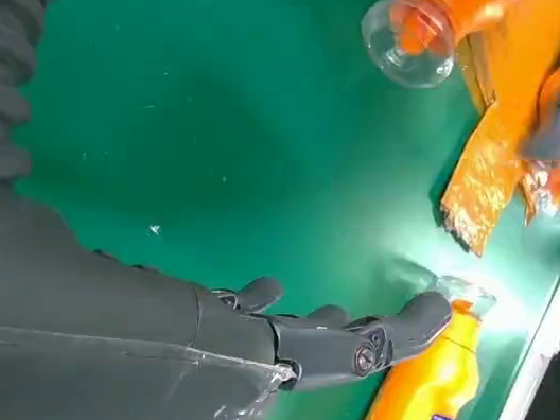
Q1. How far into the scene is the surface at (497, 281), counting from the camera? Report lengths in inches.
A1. The depth is 22 inches.

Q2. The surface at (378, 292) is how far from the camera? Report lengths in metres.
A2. I'd say 0.39 metres.

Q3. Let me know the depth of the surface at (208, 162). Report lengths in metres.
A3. Its depth is about 0.26 metres.

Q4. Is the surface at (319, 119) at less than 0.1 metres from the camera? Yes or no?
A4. no

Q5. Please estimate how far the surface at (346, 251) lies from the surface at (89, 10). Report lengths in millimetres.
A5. Straight line: 227 millimetres.

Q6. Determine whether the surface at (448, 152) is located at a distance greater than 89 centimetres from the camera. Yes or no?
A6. no

